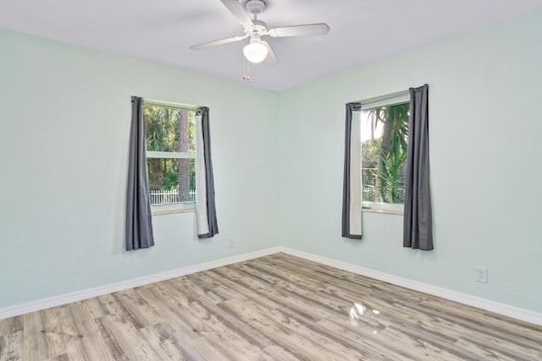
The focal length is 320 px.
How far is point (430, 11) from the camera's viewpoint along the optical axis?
8.41 ft

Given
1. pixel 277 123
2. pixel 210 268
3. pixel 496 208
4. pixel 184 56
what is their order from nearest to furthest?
pixel 496 208 → pixel 184 56 → pixel 210 268 → pixel 277 123

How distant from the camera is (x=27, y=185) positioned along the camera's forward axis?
2784mm

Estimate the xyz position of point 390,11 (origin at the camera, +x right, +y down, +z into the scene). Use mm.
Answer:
(952, -1357, 2549)

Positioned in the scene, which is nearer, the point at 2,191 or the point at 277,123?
the point at 2,191

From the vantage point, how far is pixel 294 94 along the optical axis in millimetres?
4666

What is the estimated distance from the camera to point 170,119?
3.85 meters

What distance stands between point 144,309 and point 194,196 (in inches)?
60.3

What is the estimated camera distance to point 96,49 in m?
3.15

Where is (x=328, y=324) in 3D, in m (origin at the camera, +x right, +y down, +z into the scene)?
(0.46, 1.16, 2.57)

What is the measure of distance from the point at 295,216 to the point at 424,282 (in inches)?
75.7

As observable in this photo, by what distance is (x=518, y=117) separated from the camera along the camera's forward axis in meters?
2.68

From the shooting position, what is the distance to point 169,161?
3843mm

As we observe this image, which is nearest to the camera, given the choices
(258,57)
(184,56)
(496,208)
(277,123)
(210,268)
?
(258,57)

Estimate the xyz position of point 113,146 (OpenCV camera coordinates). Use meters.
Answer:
(-1.67, -0.36, 3.29)

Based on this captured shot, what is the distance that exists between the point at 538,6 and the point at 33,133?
172 inches

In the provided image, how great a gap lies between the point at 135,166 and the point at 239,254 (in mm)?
1891

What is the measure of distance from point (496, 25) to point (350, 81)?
1494mm

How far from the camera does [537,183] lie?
2.60 metres

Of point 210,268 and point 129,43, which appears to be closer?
point 129,43

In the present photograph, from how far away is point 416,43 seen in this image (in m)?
3.17

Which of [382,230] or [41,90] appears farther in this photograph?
[382,230]

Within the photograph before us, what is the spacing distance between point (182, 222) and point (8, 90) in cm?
212
